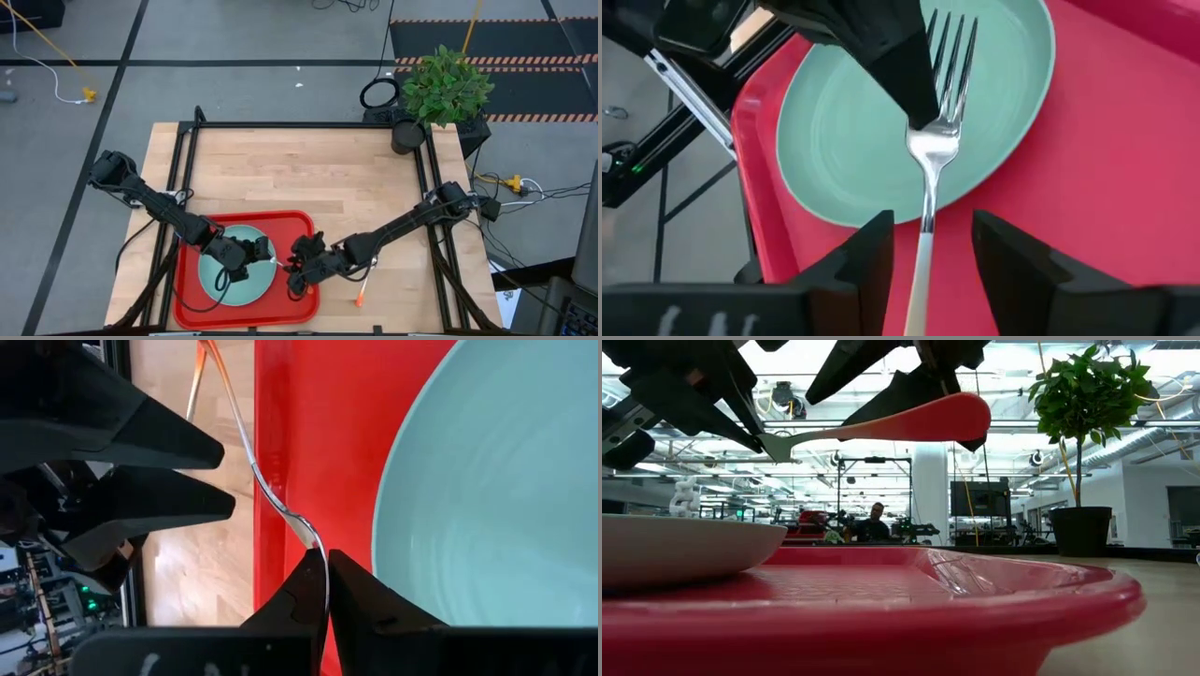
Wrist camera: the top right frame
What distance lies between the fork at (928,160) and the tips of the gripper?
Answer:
0.035 meters
